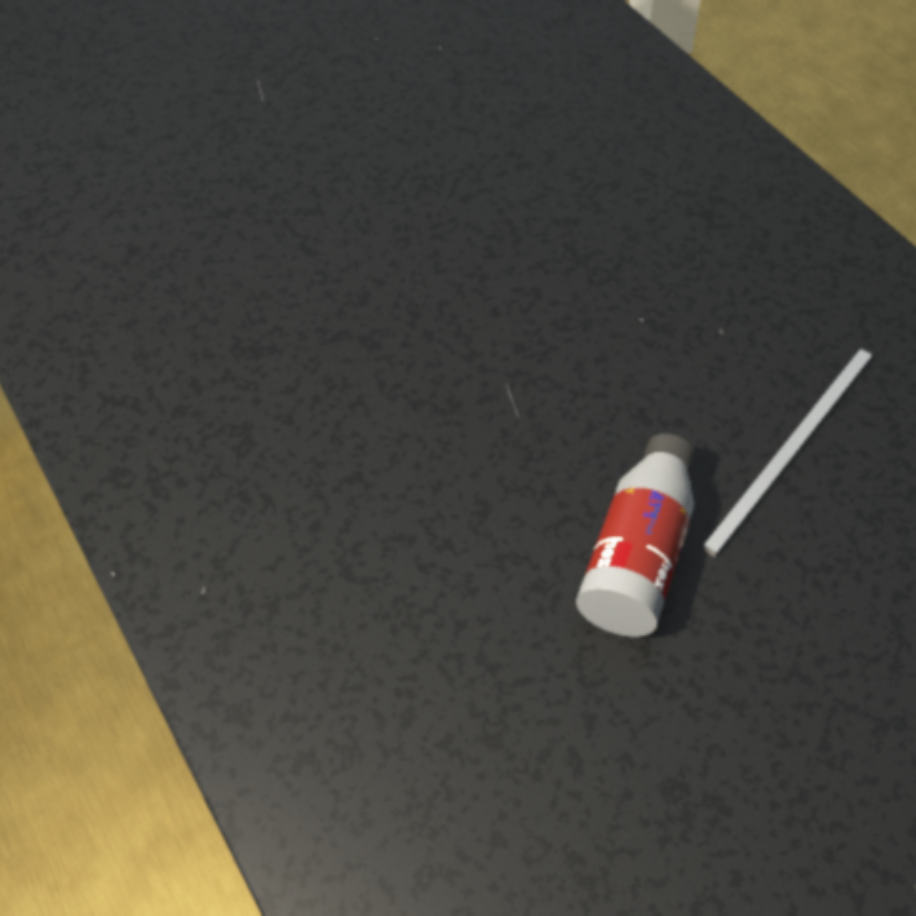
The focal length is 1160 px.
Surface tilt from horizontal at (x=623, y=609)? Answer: 90°
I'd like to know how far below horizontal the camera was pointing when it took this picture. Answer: 54°
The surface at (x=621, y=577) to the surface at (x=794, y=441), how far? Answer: 18 cm
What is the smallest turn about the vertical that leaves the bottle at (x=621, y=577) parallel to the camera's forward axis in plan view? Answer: 23°
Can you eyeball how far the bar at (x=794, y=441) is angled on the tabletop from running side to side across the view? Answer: 51°
